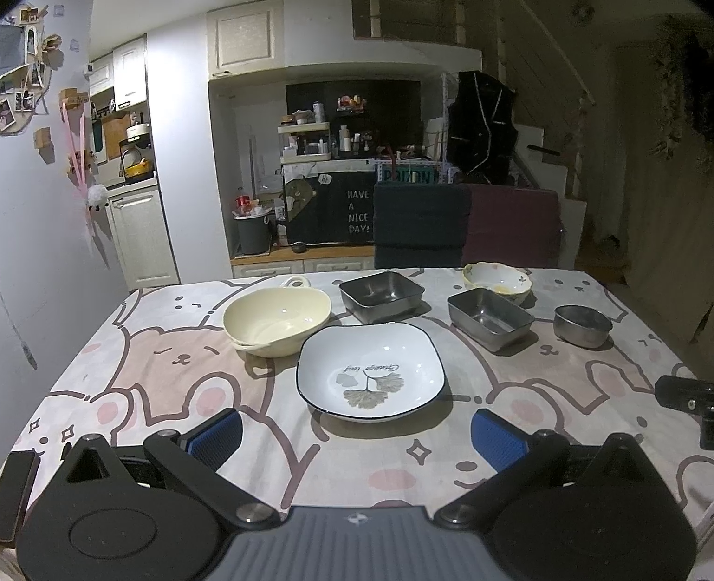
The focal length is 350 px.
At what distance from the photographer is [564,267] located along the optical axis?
8.133 ft

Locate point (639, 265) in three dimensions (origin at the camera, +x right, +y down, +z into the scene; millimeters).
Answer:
(2547, -318, 2383)

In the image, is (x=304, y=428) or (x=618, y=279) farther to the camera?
(x=618, y=279)

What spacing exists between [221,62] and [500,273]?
80.57 inches

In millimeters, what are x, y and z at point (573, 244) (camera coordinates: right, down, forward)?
(1721, -418, 2386)

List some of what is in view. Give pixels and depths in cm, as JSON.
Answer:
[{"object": "white leaf-print plate", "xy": [370, 372], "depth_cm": 49.8}, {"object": "cream bowl", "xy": [277, 320], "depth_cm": 62.7}, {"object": "flowered bowl", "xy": [497, 281], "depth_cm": 73.7}]

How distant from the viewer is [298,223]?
2.343 m

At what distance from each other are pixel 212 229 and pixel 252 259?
13.95 inches

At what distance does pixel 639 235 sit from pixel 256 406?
11.051 feet

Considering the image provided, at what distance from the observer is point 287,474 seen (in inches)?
13.34

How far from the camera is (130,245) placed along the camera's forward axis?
2.218 m

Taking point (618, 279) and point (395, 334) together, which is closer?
point (395, 334)

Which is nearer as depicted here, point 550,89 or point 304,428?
point 304,428

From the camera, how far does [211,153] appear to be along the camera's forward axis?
77.77 inches

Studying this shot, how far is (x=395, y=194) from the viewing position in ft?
4.355

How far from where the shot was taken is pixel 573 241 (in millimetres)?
2377

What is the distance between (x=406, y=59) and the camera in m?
1.750

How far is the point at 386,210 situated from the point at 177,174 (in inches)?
60.39
